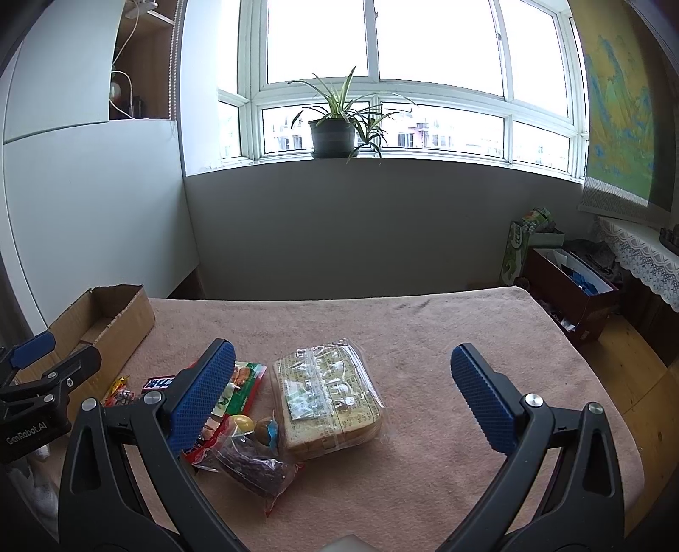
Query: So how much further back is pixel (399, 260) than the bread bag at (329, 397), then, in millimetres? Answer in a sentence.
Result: The depth gap between the bread bag at (329, 397) and the farther pixel (399, 260) is 644 millimetres.
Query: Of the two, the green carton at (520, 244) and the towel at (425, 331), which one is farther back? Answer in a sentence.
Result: From the camera's viewpoint, the farther of the green carton at (520, 244) and the towel at (425, 331) is the green carton.
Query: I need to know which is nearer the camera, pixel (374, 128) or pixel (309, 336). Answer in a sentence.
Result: Comparing pixel (374, 128) and pixel (309, 336), the smaller distance from the camera belongs to pixel (309, 336).
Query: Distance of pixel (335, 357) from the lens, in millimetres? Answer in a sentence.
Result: The z-distance from the camera to pixel (335, 357) is 233 millimetres.
